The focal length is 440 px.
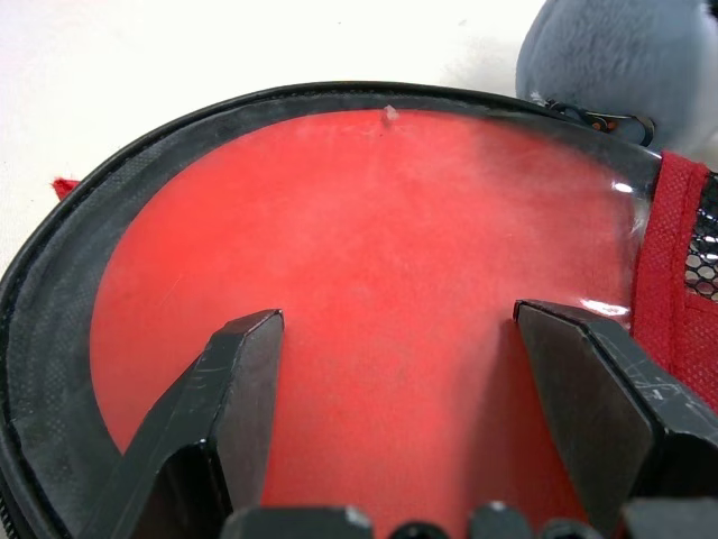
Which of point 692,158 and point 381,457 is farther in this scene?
point 692,158

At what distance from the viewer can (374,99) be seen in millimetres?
161

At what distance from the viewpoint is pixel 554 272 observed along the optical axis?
0.392ft

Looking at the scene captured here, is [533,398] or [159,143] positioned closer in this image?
[533,398]

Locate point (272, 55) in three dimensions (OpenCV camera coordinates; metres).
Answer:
(-0.041, -0.101, 0.203)

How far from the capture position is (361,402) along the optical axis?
99 mm

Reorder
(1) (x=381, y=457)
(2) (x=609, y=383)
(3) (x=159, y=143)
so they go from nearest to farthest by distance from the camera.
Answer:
(2) (x=609, y=383), (1) (x=381, y=457), (3) (x=159, y=143)

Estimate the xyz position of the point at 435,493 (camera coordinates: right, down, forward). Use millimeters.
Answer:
(15, 44, 89)

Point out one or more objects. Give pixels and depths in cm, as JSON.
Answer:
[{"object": "table tennis paddle", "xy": [381, 292], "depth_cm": 11.6}]

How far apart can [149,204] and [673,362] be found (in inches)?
5.56

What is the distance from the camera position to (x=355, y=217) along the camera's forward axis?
0.431 feet

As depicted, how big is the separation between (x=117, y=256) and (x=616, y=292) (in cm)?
13.1

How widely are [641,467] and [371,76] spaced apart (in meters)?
0.181

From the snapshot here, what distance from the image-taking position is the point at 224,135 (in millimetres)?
148

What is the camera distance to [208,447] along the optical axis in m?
0.059

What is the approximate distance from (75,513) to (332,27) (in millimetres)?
221

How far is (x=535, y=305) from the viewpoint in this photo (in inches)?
4.01

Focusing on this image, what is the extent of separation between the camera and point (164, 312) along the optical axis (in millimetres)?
109
